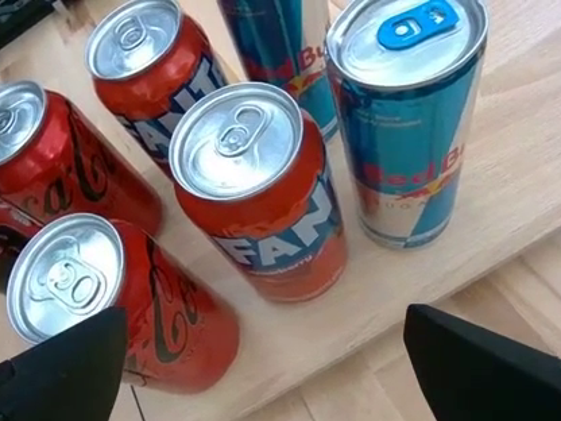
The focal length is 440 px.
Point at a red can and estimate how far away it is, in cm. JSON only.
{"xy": [39, 155], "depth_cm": 21.7}
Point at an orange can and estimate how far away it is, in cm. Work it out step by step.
Position in the image: (250, 166)
Edge pixels: (186, 213), (331, 176)
Size in the image = sqrt((331 - 186)^2 + (213 - 176)^2) = 150 px
True size ≈ 6.0 cm
Distance from the camera = focal length * true size / size in the image = 440 * 6.0 / 150 = 17.6 cm
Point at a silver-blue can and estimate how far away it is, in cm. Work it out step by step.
Position in the image: (405, 45)
Edge pixels: (340, 124), (468, 124)
Size in the image = 468 - 340 = 128 px
True size ≈ 4.7 cm
Distance from the camera = focal length * true size / size in the image = 440 * 4.7 / 128 = 16.2 cm
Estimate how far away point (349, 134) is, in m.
0.179
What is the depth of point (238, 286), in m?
0.281
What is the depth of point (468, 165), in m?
0.261
